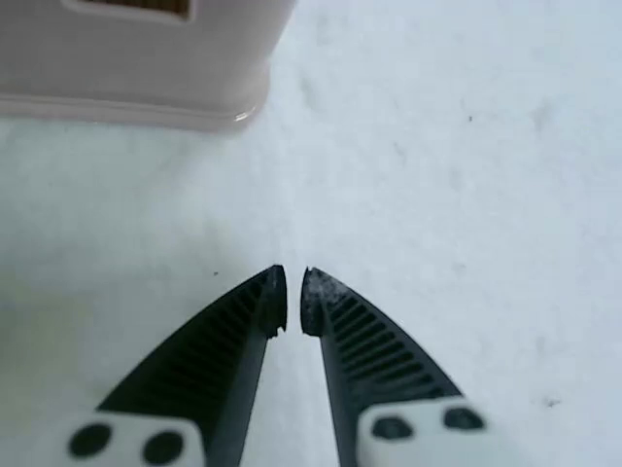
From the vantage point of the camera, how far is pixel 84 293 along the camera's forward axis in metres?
0.139

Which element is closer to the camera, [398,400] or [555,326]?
[398,400]

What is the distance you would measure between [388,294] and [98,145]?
11.7cm

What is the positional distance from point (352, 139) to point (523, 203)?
8.2 cm

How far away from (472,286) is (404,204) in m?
0.045

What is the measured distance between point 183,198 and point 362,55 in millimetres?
97

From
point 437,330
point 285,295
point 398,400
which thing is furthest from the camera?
point 437,330

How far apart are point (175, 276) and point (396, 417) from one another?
0.312ft

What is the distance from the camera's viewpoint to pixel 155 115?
0.501ft

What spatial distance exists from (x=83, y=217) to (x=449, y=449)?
0.128 m

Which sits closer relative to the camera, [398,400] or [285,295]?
[398,400]

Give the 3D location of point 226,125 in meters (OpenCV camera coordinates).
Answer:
(-0.035, -0.040, 0.164)

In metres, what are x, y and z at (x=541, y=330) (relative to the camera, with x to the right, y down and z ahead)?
(0.095, 0.041, 0.189)

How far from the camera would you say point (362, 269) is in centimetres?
17.0

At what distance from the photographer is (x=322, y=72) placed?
0.587 feet

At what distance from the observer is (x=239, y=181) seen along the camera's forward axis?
0.161m

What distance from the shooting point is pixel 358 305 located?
115 mm

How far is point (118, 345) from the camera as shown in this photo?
13.9 cm

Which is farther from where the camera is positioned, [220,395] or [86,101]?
[86,101]

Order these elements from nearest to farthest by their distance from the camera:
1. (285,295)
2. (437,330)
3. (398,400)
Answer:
1. (398,400)
2. (285,295)
3. (437,330)

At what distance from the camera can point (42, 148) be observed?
5.68 inches

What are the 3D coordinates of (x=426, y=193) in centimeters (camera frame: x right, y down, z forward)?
(4.4, -1.7, 18.2)

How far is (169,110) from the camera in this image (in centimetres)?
15.2
